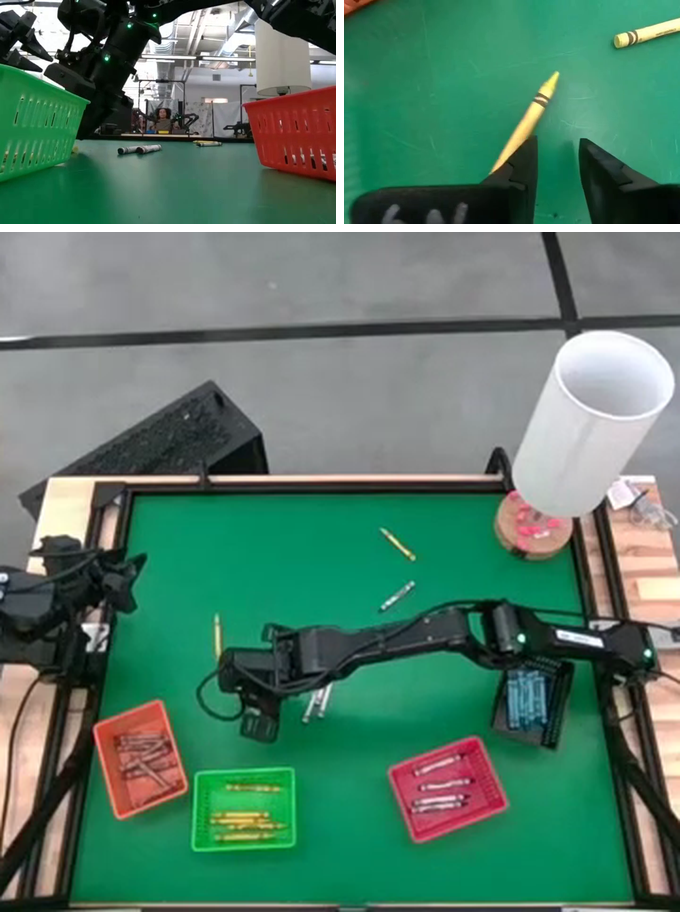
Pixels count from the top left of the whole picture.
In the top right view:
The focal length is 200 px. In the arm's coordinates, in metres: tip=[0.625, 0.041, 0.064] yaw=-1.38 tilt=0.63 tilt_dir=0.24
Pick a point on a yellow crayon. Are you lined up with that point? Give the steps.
Yellow crayon: pixel (528, 118)
Spot straight below the gripper: (557, 150)
Gap right in the picture ≈ -0.018 m
Gap up in the picture ≈ 0.019 m
Picture right, in the arm's axes = (cos(yaw), sin(yaw)) = (cos(-1.38), sin(-1.38)) = (0.190, -0.982)
Picture up, in the arm's axes = (-sin(yaw), cos(yaw)) = (0.982, 0.190)
Move = gap right × picture right + gap up × picture up = -0.018 × (0.190, -0.982) + 0.019 × (0.982, 0.190) = (0.015, 0.021) m
Target = tip + move = (0.625, 0.041) + (0.015, 0.021) = (0.640, 0.062) m
Length of the move = √(0.015² + 0.021²) = 0.026 m
Lined up (within 0.02 m)? 0.026 ≥ 0.02, so no
